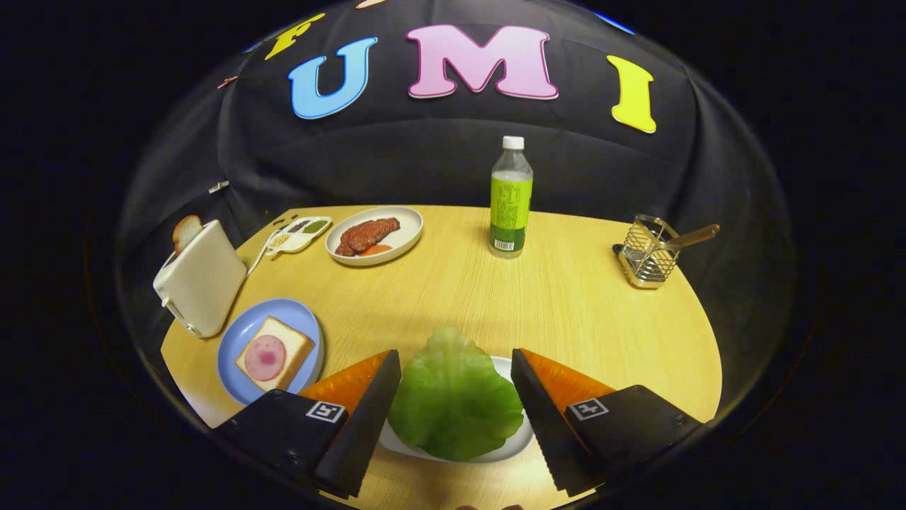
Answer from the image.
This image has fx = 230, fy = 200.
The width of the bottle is 2.3 in.
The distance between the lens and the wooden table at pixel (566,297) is 11.9 in.
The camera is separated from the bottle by 12.0 in.
